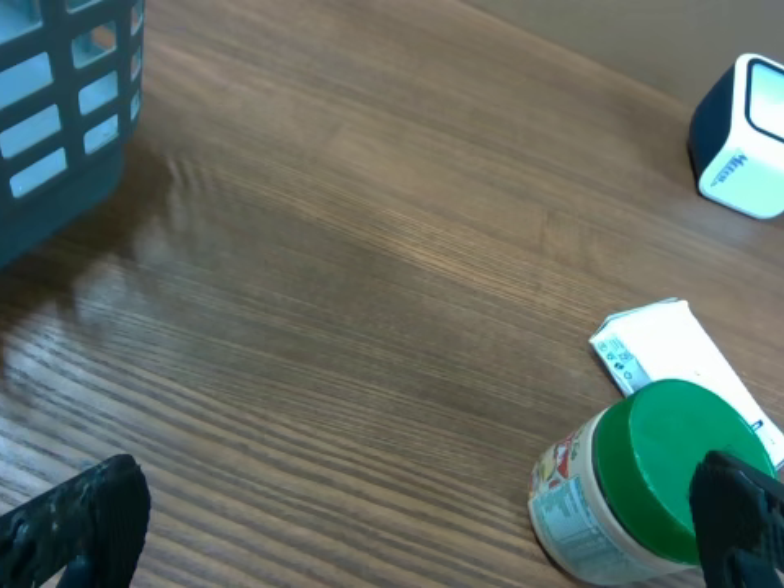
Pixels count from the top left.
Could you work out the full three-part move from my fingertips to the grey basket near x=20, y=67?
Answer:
left by 13.4 cm, up by 6.3 cm, forward by 12.0 cm
